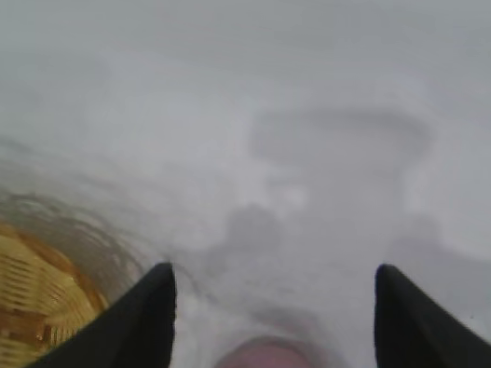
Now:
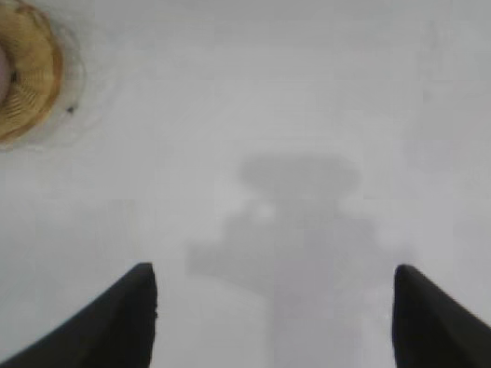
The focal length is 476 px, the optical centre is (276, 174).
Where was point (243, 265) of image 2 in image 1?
out of view
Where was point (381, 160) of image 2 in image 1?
out of view
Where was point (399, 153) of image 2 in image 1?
out of view
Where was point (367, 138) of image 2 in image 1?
out of view
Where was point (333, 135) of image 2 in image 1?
out of view
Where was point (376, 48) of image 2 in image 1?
out of view
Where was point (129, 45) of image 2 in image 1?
[218, 341]
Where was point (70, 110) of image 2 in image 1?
out of view
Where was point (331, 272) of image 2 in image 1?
out of view
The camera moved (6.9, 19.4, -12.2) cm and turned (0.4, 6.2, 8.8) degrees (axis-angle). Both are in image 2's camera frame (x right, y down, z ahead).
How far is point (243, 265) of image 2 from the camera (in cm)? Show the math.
Match in image 1: out of view, so can't triangulate
Depth by eye ~ 36.2 cm
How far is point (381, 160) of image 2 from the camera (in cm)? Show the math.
Match in image 1: out of view, so can't triangulate
Depth by eye ~ 36.0 cm
